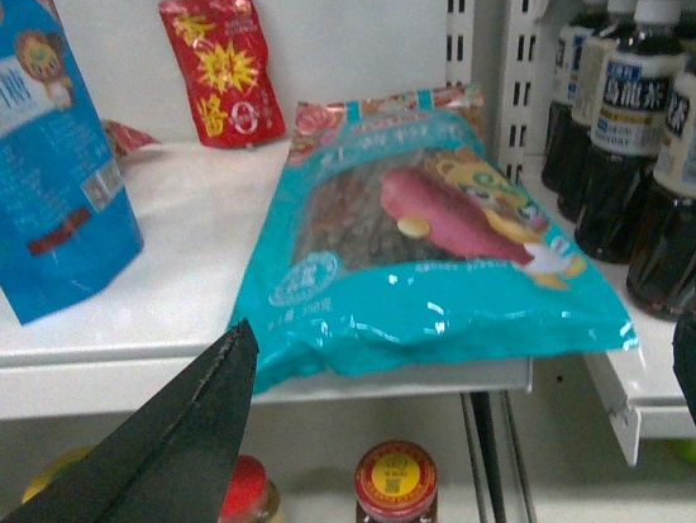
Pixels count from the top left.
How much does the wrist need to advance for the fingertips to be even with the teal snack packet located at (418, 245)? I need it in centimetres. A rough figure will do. About 17 cm.
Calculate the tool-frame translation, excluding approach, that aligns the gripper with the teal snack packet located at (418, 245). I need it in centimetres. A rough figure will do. Left: 1 cm / down: 9 cm.
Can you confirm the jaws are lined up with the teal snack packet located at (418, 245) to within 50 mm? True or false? False.
